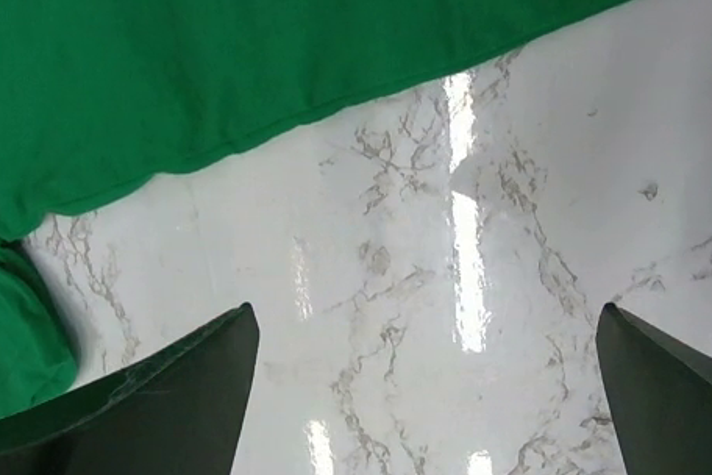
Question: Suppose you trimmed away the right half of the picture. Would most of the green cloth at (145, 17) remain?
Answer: yes

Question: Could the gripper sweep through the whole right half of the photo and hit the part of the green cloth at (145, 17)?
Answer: no

